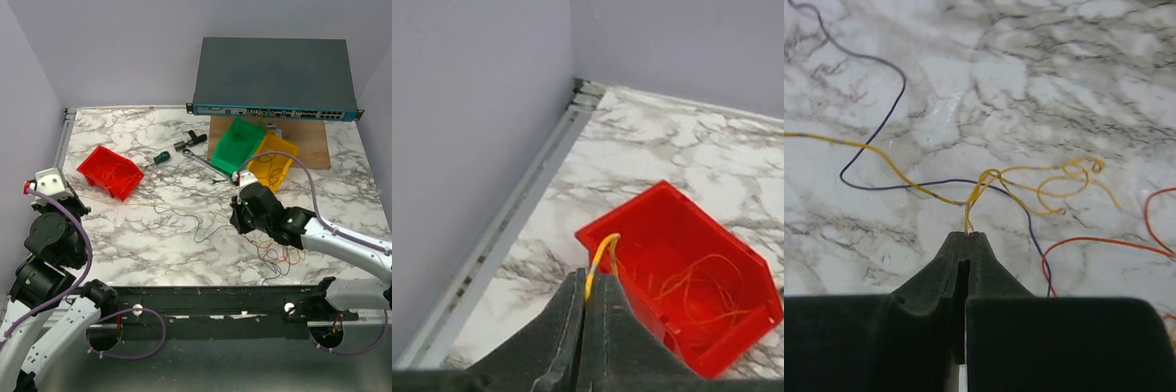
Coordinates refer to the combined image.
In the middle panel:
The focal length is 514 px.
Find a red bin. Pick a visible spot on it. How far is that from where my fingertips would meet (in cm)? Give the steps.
Where the fingertips would meet: pixel (594, 286), depth ≈ 14.9 cm
Red bin: pixel (750, 318), depth ≈ 47.8 cm
Forward = object depth - fingertip depth = 47.8 - 14.9 = 32.9 cm
Right of the fingertips ≈ 13.2 cm
Down from the fingertips ≈ 7.1 cm
Straight-line distance = √(forward² + right² + down²) = √(32.9² + 13.2² + 7.1²) = 36.2 cm
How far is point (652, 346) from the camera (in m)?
0.09
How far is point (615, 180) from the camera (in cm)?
65.2
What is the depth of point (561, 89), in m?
0.78
